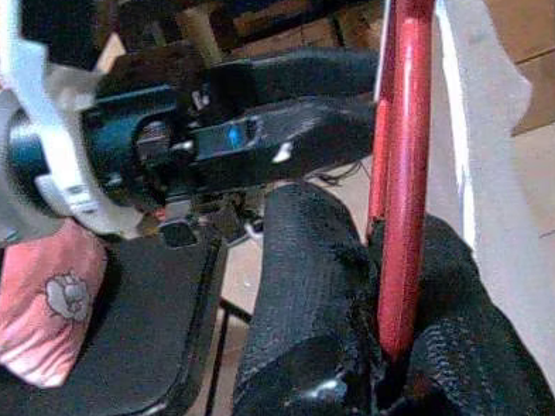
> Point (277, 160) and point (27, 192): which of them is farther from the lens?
Point (27, 192).
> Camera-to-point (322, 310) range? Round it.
6 centimeters.
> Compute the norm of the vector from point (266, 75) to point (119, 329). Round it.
71 centimeters.
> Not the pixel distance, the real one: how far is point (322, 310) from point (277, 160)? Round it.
13 centimeters.
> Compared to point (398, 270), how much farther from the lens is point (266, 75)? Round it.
16 centimeters.
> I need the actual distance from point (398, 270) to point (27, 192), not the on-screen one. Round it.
20 centimeters.
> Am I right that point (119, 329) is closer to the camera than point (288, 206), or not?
No.
